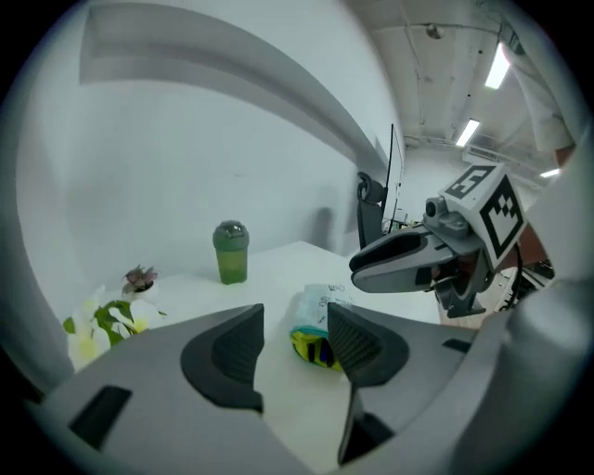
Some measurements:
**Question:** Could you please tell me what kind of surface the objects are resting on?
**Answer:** A white tabletop.

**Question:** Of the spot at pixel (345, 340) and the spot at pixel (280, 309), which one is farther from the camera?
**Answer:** the spot at pixel (280, 309)

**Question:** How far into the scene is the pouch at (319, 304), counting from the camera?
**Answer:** 8.7 inches

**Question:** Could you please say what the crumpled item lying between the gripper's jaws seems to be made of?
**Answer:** Soft plastic or fabric.

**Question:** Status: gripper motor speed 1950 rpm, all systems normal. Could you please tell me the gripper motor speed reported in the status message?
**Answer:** The reported gripper motor speed is 1950 rpm.

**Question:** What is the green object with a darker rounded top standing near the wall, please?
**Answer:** It looks like a green cup or shaker bottle with a lid.

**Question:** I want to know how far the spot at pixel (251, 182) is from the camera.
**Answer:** 20.2 inches

